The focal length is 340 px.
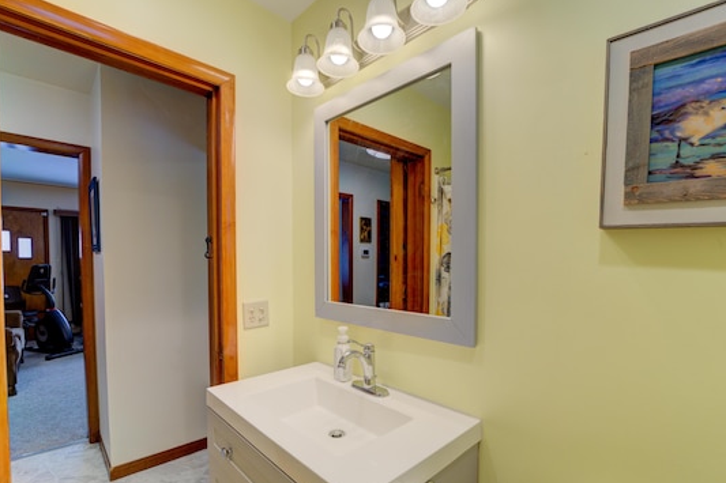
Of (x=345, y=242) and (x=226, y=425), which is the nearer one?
(x=226, y=425)

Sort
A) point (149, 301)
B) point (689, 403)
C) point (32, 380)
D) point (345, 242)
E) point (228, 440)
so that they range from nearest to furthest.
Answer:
1. point (689, 403)
2. point (228, 440)
3. point (345, 242)
4. point (149, 301)
5. point (32, 380)

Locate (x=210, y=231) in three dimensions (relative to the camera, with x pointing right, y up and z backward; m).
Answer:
(-0.66, 0.04, -1.47)

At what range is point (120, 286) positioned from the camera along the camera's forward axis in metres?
2.02

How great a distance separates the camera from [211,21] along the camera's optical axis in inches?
55.8

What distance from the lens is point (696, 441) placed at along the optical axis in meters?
0.63

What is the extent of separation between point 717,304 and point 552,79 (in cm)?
60

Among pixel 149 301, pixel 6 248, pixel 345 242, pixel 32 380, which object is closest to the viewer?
pixel 345 242

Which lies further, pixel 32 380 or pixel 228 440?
pixel 32 380

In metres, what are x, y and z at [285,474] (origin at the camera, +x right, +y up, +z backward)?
(-0.20, -0.59, -0.81)

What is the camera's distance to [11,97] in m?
2.19

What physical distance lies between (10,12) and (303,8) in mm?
1013

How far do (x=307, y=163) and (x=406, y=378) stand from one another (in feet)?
3.34

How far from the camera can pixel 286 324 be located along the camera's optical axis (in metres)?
1.61

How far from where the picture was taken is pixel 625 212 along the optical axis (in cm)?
72

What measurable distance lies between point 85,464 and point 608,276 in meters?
2.97

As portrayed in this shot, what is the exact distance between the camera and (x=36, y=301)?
511cm

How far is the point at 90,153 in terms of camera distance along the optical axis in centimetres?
239

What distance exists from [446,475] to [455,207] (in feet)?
2.39

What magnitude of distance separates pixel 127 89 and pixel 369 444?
2.39m

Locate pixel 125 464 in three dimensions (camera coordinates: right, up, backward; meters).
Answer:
(-1.42, -1.35, -1.95)

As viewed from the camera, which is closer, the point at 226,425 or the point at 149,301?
the point at 226,425

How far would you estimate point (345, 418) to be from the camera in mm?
1176
